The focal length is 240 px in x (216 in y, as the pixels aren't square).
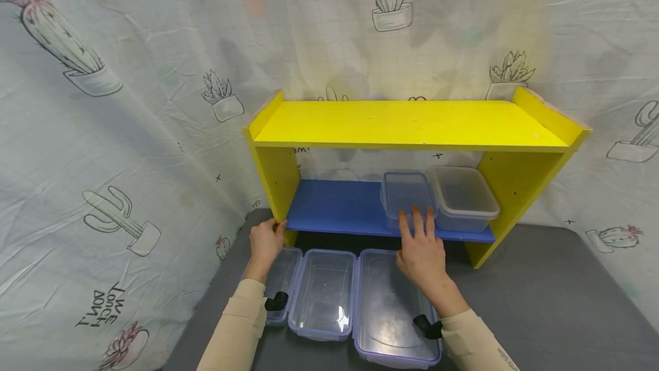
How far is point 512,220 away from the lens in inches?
19.06

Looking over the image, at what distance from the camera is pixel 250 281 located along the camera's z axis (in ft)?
1.504

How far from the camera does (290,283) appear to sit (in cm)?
54.8

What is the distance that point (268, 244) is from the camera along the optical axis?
1.667 ft

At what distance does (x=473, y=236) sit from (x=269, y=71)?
60.3 cm

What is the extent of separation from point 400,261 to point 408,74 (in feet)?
1.349

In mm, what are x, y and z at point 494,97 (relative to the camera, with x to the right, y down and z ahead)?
(342, -207, 509)

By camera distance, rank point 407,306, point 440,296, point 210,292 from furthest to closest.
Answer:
point 210,292
point 407,306
point 440,296

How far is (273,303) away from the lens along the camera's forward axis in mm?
474

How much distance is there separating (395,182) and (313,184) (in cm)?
24.5

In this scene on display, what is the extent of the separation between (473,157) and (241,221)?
0.709 m

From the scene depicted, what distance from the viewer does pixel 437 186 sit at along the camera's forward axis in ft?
1.853

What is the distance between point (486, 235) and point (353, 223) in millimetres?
296

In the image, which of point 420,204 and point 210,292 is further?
point 210,292

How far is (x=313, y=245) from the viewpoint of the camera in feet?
3.101

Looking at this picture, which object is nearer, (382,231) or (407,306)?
(407,306)

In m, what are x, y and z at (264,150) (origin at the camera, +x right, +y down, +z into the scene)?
(-0.131, -0.073, 0.456)

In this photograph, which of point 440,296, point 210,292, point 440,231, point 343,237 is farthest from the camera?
point 343,237

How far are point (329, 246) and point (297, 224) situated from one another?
38.1 cm

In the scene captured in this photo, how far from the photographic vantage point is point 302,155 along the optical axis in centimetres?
68.4

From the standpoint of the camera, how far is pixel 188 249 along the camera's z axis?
20.91 inches

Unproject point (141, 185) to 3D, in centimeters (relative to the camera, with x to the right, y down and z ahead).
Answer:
(-32.5, 0.0, 40.7)
